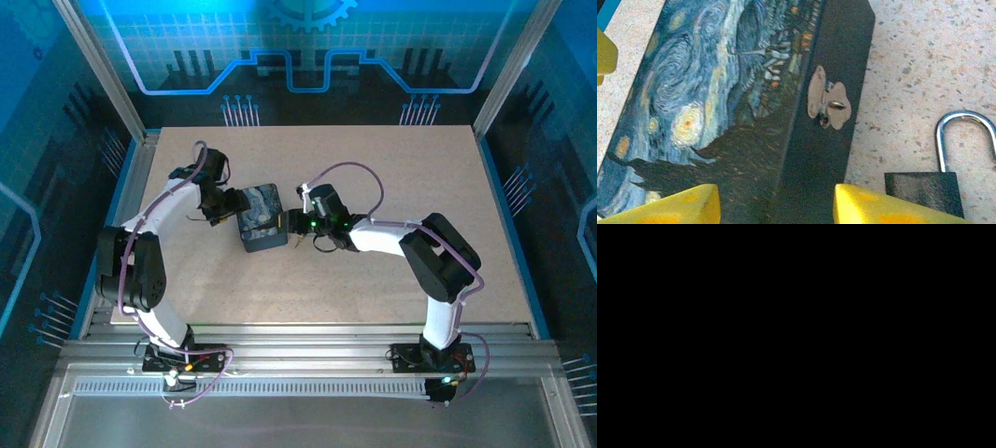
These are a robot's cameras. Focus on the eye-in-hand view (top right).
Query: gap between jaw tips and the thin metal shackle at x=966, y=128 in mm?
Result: 106
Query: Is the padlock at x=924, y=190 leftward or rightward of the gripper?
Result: right
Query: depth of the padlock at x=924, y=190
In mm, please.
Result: 122
